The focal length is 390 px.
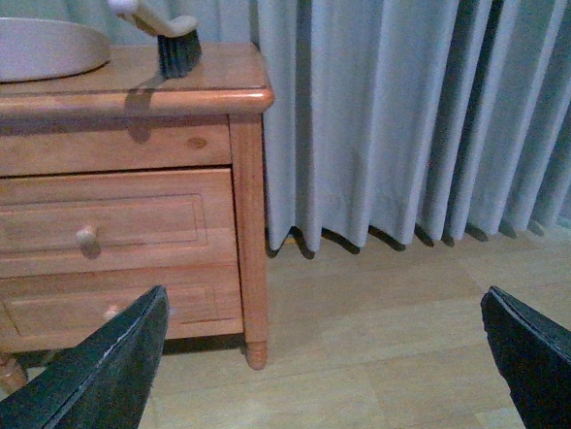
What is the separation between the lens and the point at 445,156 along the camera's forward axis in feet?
2.722

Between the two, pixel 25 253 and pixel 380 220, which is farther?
pixel 380 220

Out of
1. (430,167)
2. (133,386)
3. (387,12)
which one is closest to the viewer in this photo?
(133,386)

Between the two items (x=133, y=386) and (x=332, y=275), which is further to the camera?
(x=332, y=275)

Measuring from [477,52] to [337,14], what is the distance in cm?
28.0

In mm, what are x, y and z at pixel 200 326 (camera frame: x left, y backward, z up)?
(132, -600, -174)

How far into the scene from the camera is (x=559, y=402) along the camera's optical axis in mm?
75

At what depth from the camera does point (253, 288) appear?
1.871ft

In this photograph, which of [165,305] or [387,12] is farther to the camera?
[387,12]

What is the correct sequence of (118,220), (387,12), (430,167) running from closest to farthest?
1. (118,220)
2. (387,12)
3. (430,167)

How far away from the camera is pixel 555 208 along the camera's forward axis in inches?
36.27

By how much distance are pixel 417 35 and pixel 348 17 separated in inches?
5.42

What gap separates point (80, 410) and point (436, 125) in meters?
0.868

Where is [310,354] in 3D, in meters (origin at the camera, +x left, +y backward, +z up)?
(-0.048, -0.736, -0.268)

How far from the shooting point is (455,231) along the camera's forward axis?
93.3 centimetres

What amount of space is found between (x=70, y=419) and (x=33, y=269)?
0.542m

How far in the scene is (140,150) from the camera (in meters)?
0.446

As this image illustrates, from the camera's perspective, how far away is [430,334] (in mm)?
792

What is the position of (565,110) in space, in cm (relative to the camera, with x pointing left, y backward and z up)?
(-59.7, -80.7, 22.2)

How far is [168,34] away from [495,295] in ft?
1.516

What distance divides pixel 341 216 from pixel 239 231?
440mm

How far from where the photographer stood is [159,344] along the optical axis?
0.318ft

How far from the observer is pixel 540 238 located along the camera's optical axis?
41.78 inches
